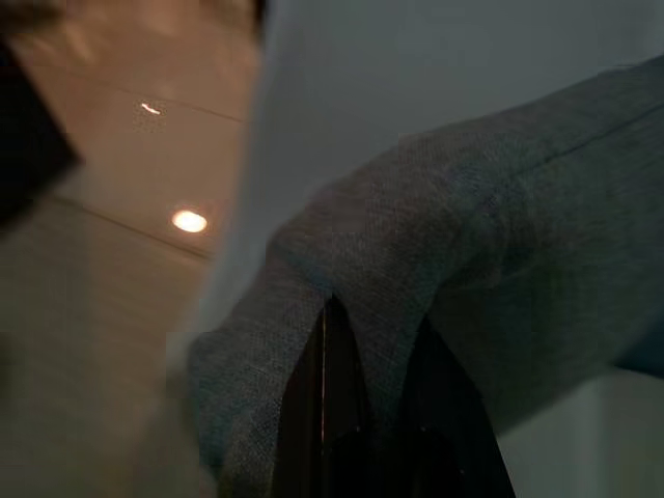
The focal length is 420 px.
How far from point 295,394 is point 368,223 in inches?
1.70

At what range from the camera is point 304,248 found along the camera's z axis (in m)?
0.112

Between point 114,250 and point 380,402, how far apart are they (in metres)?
0.922

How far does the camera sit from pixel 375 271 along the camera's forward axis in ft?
0.306

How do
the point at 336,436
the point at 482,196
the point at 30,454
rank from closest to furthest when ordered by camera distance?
the point at 336,436
the point at 482,196
the point at 30,454

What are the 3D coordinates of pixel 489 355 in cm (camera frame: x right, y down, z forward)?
(4.3, 3.1, 11.7)

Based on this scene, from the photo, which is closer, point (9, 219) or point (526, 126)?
point (526, 126)

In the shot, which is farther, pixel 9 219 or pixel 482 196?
pixel 9 219

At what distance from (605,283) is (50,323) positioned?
3.140 ft

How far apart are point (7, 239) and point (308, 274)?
1020 mm

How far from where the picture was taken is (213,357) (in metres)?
0.124

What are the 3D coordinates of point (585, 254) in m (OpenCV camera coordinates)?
(0.069, 0.003, 0.116)

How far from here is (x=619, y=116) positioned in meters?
0.130

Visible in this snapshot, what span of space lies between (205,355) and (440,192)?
83 millimetres

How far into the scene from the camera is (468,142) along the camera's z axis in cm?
11.3

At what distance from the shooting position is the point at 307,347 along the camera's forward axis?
8.9 cm

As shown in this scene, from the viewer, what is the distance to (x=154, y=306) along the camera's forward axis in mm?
828

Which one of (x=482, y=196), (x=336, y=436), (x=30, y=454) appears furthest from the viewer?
(x=30, y=454)

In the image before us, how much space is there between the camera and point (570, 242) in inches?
4.45

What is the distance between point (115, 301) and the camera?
834 millimetres

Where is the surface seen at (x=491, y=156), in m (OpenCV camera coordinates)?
(0.040, -0.022, 0.108)

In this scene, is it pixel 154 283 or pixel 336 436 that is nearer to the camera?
pixel 336 436

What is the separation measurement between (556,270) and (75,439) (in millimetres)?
956
